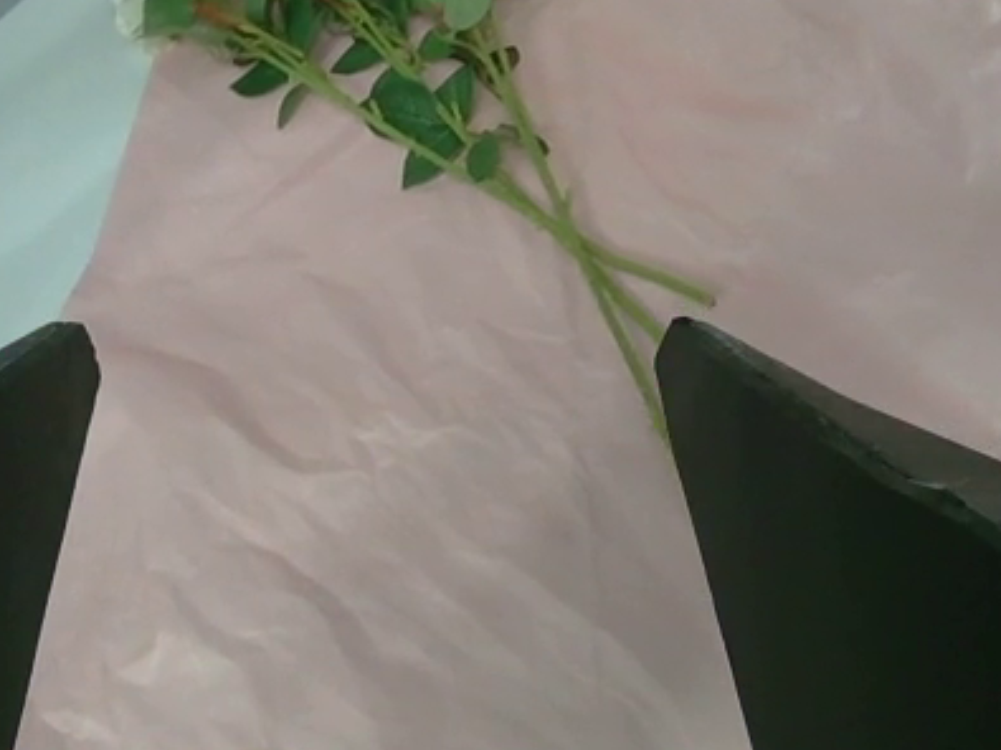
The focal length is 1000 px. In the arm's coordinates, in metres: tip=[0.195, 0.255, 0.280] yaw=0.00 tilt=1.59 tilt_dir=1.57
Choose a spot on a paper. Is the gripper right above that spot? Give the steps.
Paper: at (852, 41)
Where the gripper would land: (619, 745)
Offset right in the image ≈ 0.150 m
Offset up in the image ≈ 0.265 m
Image right, in the arm's axes = (cos(yaw), sin(yaw)) = (cos(0.00), sin(0.00)) = (1.000, 0.000)
Image up, in the arm's axes = (-sin(yaw), cos(yaw)) = (0.000, 1.000)
Move = offset right × image right + offset up × image up = 0.150 × (1.000, 0.000) + 0.265 × (0.000, 1.000) = (0.150, 0.265) m
Goal = tip + move = (0.195, 0.255) + (0.150, 0.265) = (0.345, 0.520) m
Distance to move = √(0.150² + 0.265²) = 0.305 m
Lined up (within 0.02 m)? 0.305 ≥ 0.02, so no
